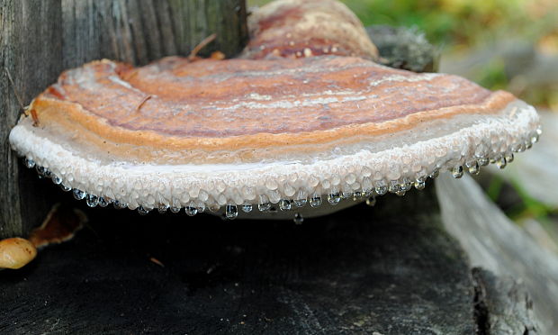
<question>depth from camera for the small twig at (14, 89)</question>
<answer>About 24.4cm</answer>
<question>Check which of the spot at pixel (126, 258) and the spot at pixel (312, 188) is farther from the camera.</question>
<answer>The spot at pixel (126, 258)</answer>
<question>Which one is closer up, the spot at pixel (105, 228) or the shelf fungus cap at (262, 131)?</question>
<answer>The shelf fungus cap at (262, 131)</answer>
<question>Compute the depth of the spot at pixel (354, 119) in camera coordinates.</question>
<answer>About 20.7cm</answer>
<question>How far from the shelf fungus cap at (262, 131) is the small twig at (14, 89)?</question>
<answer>About 9.0cm</answer>
